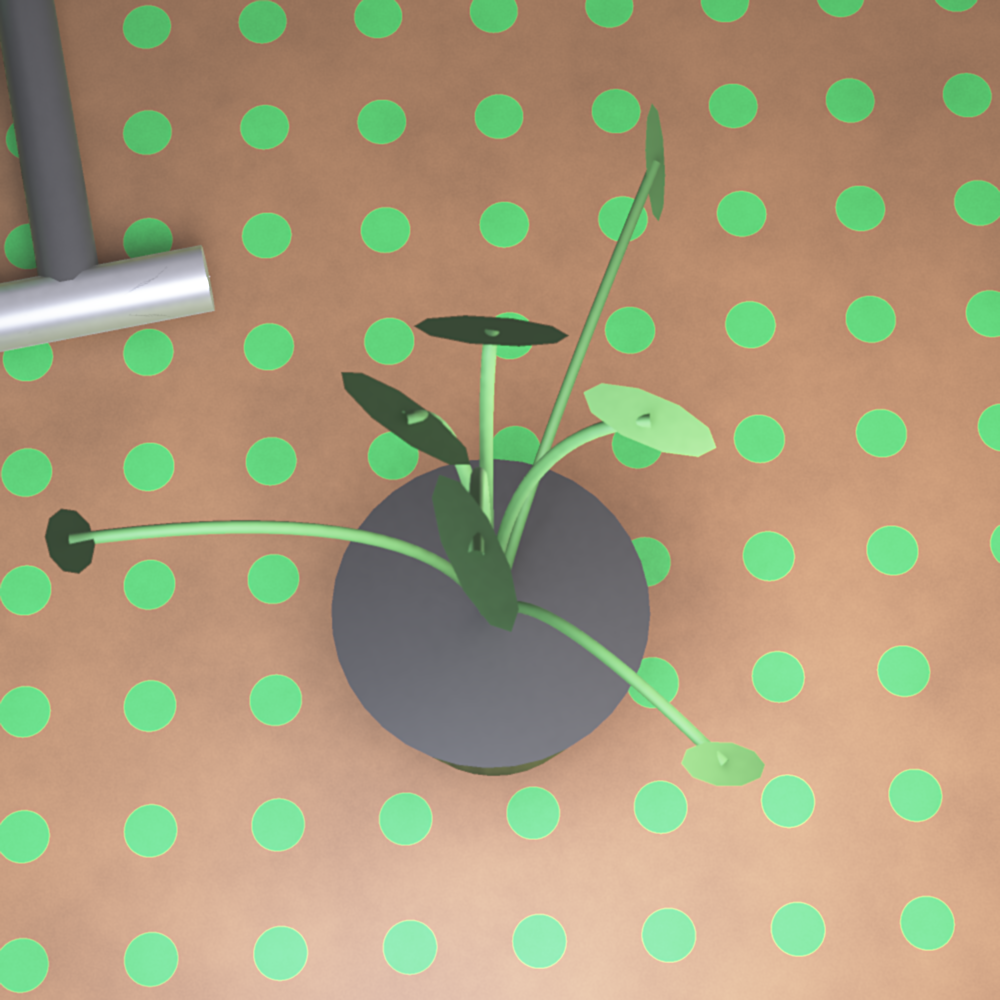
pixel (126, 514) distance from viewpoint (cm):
102.4
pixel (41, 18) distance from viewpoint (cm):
106.4
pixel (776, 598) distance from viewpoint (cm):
101.1
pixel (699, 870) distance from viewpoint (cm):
98.0
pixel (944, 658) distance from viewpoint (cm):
100.3
